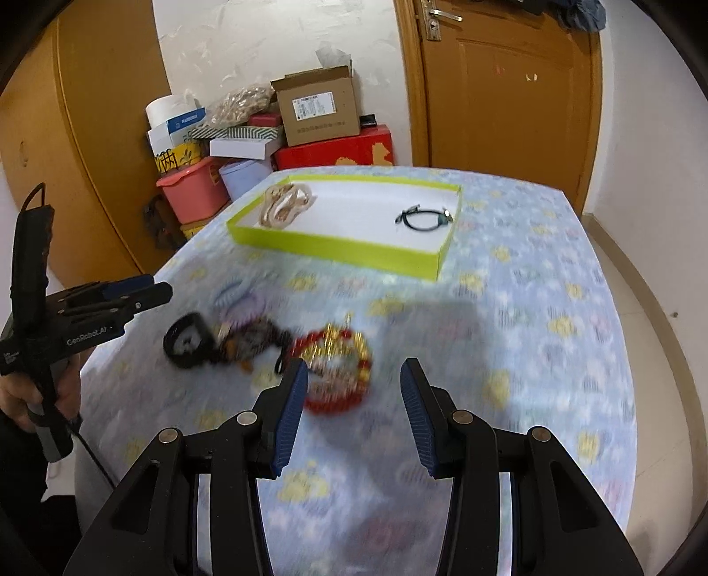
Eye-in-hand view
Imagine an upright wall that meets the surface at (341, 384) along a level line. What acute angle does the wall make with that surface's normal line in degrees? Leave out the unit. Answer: 10
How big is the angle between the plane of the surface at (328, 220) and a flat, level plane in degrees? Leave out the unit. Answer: 0
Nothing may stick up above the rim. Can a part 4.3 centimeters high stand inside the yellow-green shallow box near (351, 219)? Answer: No.
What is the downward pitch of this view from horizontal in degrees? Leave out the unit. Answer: 44
